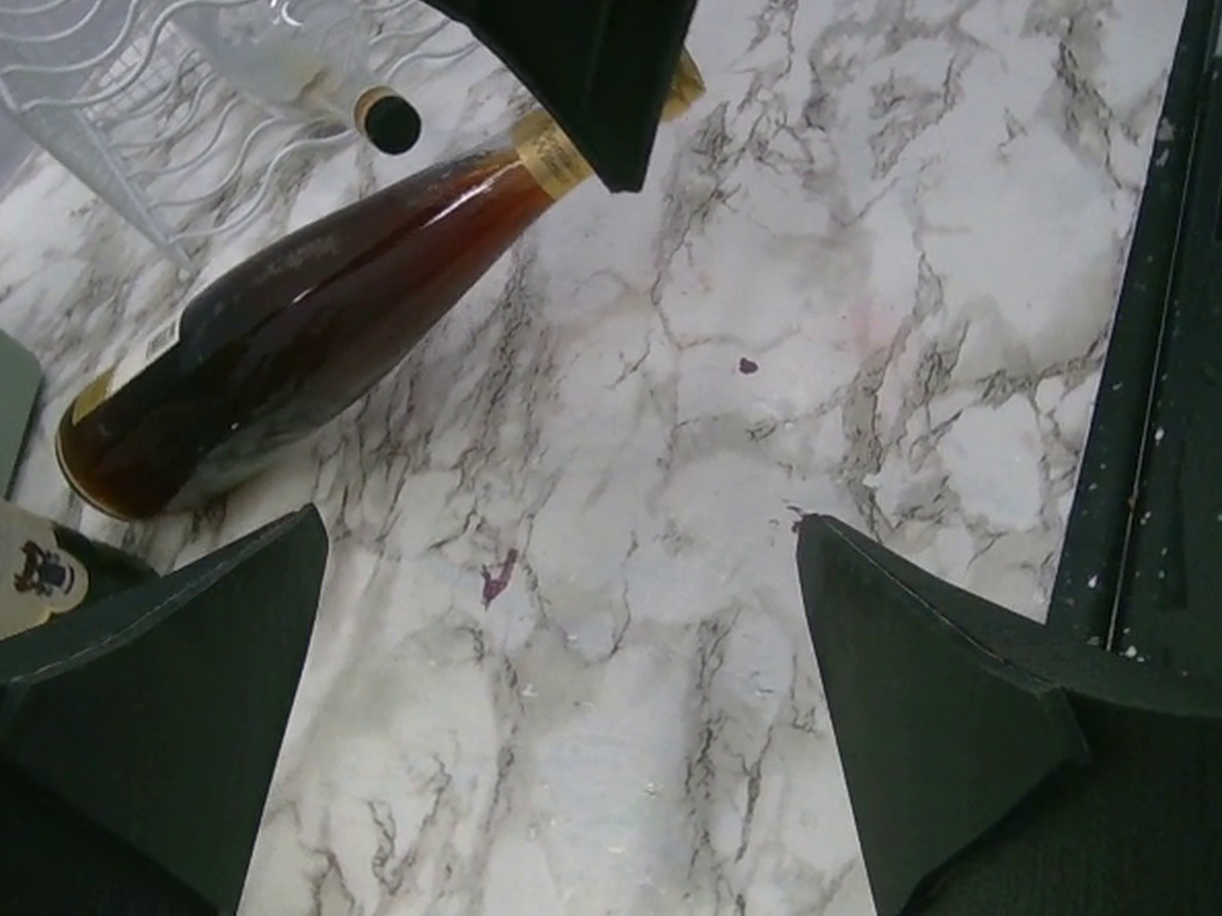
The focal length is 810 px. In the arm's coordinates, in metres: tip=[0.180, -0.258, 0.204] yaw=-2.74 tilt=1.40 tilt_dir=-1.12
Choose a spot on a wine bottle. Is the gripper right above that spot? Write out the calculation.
Wine bottle: at (290, 48)
Spot straight below the gripper: (705, 716)
Offset right in the picture ≈ -0.207 m
Offset up in the picture ≈ 0.372 m
Picture right, in the arm's axes = (cos(yaw), sin(yaw)) = (cos(-2.74), sin(-2.74)) = (-0.920, -0.391)
Picture up, in the arm's axes = (-sin(yaw), cos(yaw)) = (0.391, -0.920)
Move = offset right × picture right + offset up × picture up = -0.207 × (-0.920, -0.391) + 0.372 × (0.391, -0.920) = (0.336, -0.261) m
Target = tip + move = (0.180, -0.258) + (0.336, -0.261) = (0.516, -0.519) m
Length of the move = √(0.336² + (-0.261)²) = 0.425 m
Lined up (within 0.02 m)? 0.425 ≥ 0.02, so no
